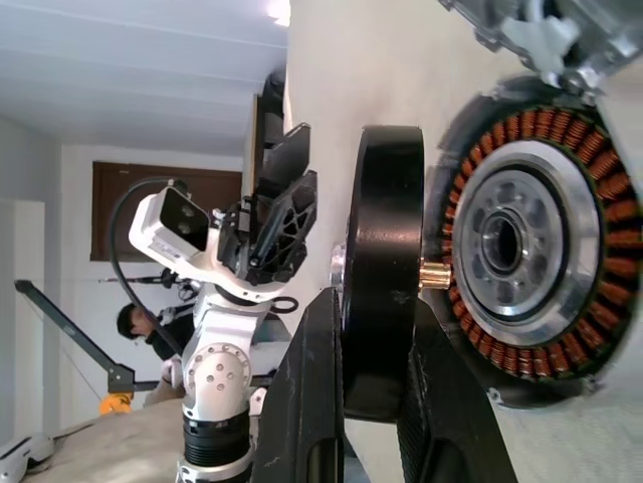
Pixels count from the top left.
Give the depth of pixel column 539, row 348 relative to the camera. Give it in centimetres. It's about 11.6 centimetres away.
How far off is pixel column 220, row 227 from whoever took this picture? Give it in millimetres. Approximately 269 millimetres.
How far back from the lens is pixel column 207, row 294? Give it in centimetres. Depth: 28.8 centimetres.
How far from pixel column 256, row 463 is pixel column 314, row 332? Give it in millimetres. Estimated: 26 millimetres.
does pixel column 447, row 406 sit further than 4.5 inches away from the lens No.
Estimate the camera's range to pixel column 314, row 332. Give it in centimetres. About 7.7 centimetres.
